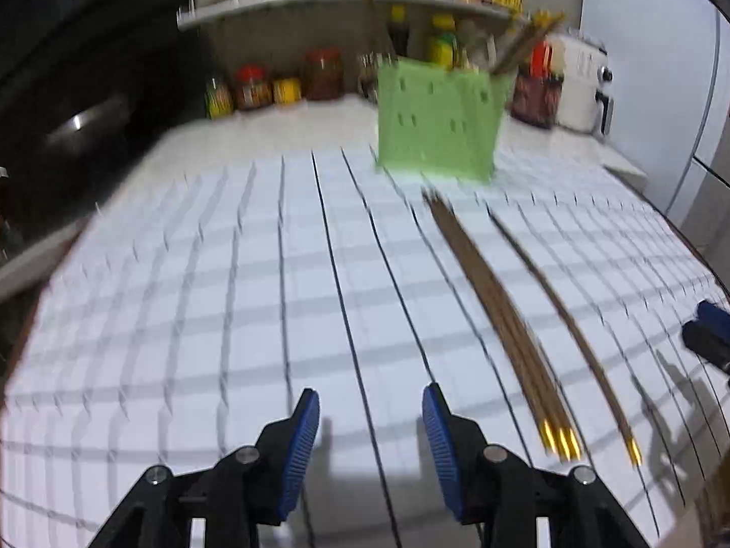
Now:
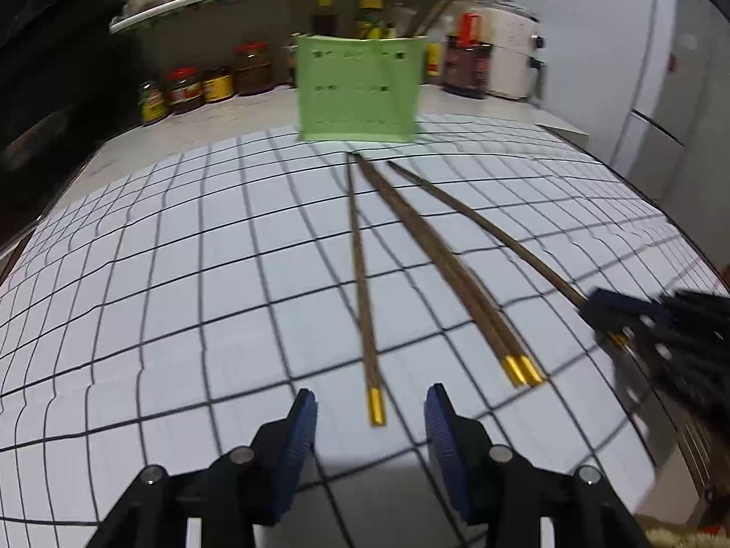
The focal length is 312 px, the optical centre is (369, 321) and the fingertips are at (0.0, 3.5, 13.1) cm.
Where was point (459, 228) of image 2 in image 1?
[525, 290]
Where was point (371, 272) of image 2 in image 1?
[445, 331]
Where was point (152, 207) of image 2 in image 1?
[226, 219]
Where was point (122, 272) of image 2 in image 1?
[197, 287]
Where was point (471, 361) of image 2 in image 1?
[523, 425]
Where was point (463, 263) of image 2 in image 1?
[528, 329]
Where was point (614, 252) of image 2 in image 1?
[662, 322]
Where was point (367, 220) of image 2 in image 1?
[444, 271]
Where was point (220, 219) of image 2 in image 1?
[301, 246]
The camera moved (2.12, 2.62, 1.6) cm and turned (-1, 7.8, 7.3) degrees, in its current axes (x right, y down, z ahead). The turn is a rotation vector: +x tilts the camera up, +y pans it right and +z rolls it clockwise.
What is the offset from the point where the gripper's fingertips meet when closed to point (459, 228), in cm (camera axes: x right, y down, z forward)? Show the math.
Match in image 1: (525, 290)
Lens distortion: large, but it has little effect on this depth
Corrected for the turn = (525, 290) rotated by (1, -7.8, -7.3) degrees = (470, 270)
Disparity in y = 270 − 228 = 42 px
Pixels from centre = 270 − 321 = -51 px
Depth = (focal length × move down − pixels from centre × move ahead) ÷ disparity = (312 × 2.62 − (-51) × 1.6) ÷ 42 = (817.44 − (-81.6)) ÷ 42 = 899.04 ÷ 42 = 21.4 cm
Right of the camera ≈ 6.5 cm
Down from the camera ≈ -6.8 cm
Offset = (right, down, depth) − fingertips = (6.5, -6.8, 21.4) − (0.0, 3.5, 13.1) = (6.5, -10.3, 8.3) cm
Between the fingers? no
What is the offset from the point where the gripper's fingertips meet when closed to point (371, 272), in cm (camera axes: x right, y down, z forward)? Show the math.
Match in image 1: (445, 331)
Lens distortion: small
Corrected for the turn = (445, 331) rotated by (1, -7.8, -7.3) degrees = (402, 319)
Disparity in y = 319 − 272 = 47 px
Pixels from centre = 319 − 321 = -2 px
Depth = (focal length × move down − pixels from centre × move ahead) ÷ disparity = (312 × 2.62 − (-2) × 1.6) ÷ 47 = (817.44 − (-3.2)) ÷ 47 = 820.64 ÷ 47 = 17.5 cm
Right of the camera = (x − centre x) × depth ÷ focal length = (371 − 369) × 17.5 ÷ 312 = 0.1 cm
Down from the camera = (y − centre y) × depth ÷ focal length = (272 − 321) × 17.5 ÷ 312 = -2.7 cm
Offset = (right, down, depth) − fingertips = (0.1, -2.7, 17.5) − (0.0, 3.5, 13.1) = (0.1, -6.2, 4.4) cm
Between the fingers? no
